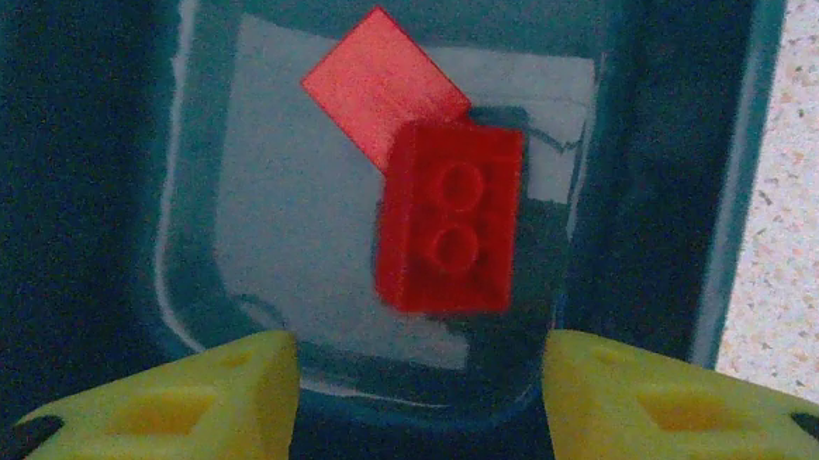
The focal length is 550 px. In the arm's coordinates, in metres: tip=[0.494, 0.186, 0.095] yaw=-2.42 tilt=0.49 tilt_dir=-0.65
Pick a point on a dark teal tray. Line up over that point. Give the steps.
Dark teal tray: at (72, 92)
Going straight down, the gripper lands at: (438, 296)
Error right in the picture ≈ -0.096 m
Error up in the picture ≈ 0.053 m
Picture right, in the arm's axes = (cos(yaw), sin(yaw)) = (cos(-2.42), sin(-2.42)) = (-0.751, -0.661)
Picture up, in the arm's axes = (-sin(yaw), cos(yaw)) = (0.661, -0.751)
Move = error right × picture right + error up × picture up = -0.096 × (-0.751, -0.661) + 0.053 × (0.661, -0.751) = (0.107, 0.024) m
Target = tip + move = (0.494, 0.186) + (0.107, 0.024) = (0.601, 0.210) m
Distance to move = √(0.107² + 0.024²) = 0.110 m
Lined up before moving (within 0.02 m)? 0.110 ≥ 0.02, so no
